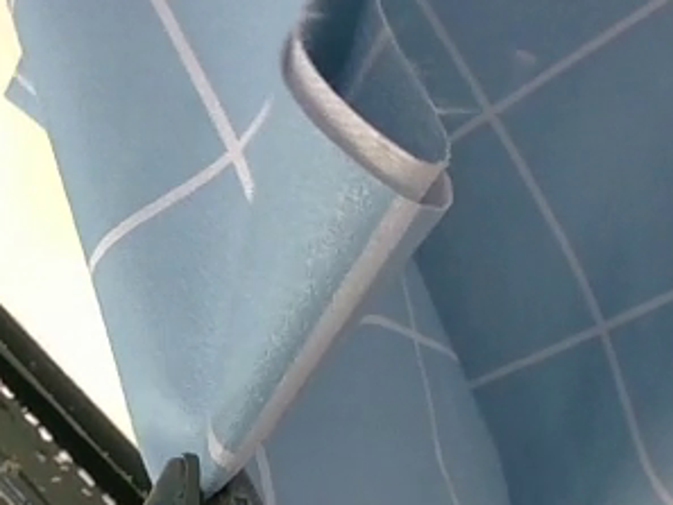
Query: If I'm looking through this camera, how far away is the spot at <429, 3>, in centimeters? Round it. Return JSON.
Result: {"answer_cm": 31}
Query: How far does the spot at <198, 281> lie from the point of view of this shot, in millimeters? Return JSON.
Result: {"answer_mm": 160}
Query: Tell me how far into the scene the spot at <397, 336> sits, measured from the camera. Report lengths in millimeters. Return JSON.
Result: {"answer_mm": 327}
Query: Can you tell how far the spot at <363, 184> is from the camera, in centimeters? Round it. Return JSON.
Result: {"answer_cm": 13}
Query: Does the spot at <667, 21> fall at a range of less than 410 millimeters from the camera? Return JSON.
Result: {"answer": true}
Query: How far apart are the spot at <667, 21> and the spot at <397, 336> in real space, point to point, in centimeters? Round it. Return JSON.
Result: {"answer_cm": 13}
